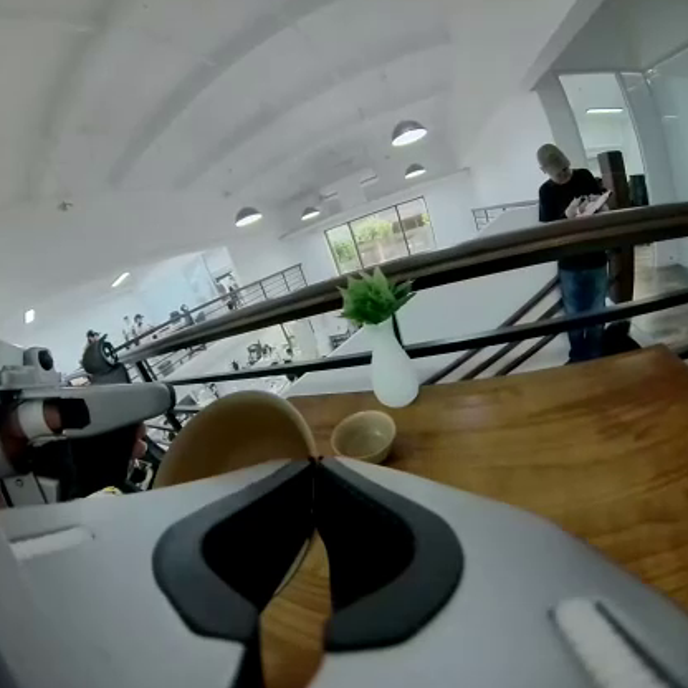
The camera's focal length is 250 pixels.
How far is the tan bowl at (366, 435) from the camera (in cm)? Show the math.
Actual span ≈ 11.5 cm
Edges: (336, 428), (393, 441)
Apparent span = √((393 - 336)² + (441 - 428)²) = 58 px
Depth = focal length · actual span / apparent span = 250 · 11.5 / 58 = 49.6 cm
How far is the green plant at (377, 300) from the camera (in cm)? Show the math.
Actual span ≈ 9.8 cm
Edges: (369, 274), (384, 321)
Apparent span = √((384 - 369)² + (321 - 274)²) = 49 px
Depth = focal length · actual span / apparent span = 250 · 9.8 / 49 = 50.0 cm
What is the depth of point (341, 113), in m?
3.88
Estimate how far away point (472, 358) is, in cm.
207.1
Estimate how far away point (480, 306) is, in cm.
191.7
